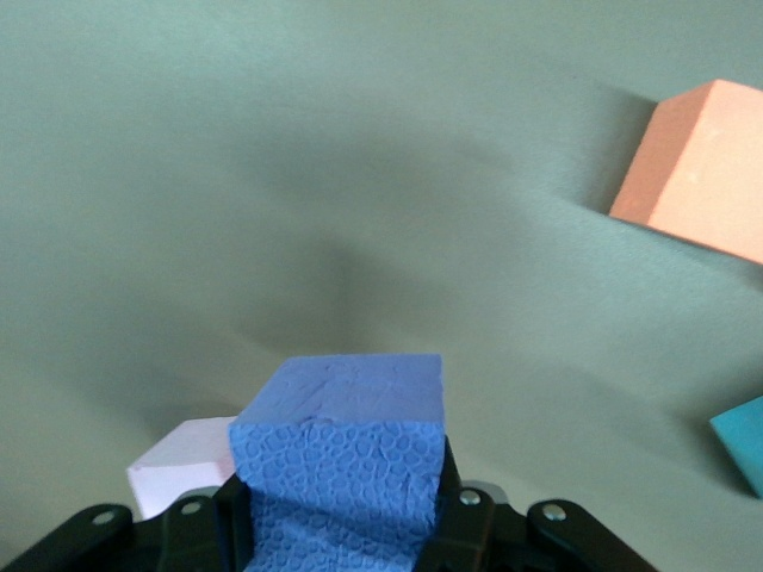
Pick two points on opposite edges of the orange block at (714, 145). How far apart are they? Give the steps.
Real size ≈ 6.0 cm
Edge pixels: (685, 239), (734, 84)
Apparent size = √((734 - 685)² + (239 - 84)²) = 163 px
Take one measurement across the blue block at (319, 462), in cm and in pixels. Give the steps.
Real size ≈ 5.6 cm
Edge pixels: (235, 462), (441, 462)
Apparent size = 441 - 235 = 206 px
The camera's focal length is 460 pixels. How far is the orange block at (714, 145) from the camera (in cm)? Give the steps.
Depth = focal length · real size / apparent size = 460 · 6.0 / 163 = 16.9 cm
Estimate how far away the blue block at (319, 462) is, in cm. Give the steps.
Depth = focal length · real size / apparent size = 460 · 5.6 / 206 = 12.5 cm
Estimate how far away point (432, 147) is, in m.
0.257
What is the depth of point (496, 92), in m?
0.244
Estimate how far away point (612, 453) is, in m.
0.274
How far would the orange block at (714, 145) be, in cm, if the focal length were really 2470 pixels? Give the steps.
Depth = focal length · real size / apparent size = 2470 · 6.0 / 163 = 90.9 cm
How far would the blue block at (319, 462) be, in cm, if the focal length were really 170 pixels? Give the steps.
Depth = focal length · real size / apparent size = 170 · 5.6 / 206 = 4.6 cm
